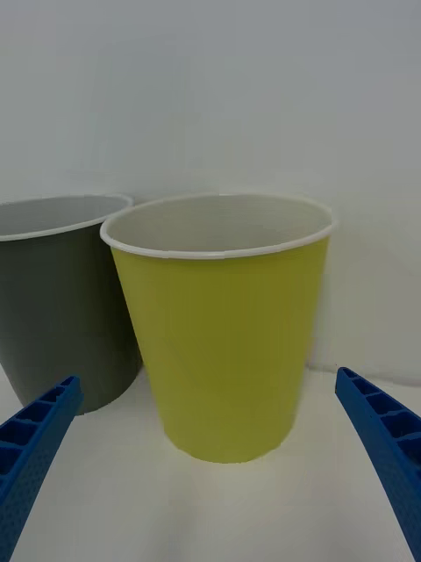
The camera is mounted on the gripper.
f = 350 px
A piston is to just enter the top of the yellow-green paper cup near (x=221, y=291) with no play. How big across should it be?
Roughly 188mm.
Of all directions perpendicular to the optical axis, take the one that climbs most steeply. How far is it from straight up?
Roughly 24 degrees.
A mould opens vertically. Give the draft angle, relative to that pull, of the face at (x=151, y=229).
Roughly 18 degrees.
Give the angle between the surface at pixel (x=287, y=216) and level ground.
Roughly 80 degrees.
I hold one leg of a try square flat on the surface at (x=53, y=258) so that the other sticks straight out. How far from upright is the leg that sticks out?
Roughly 79 degrees.
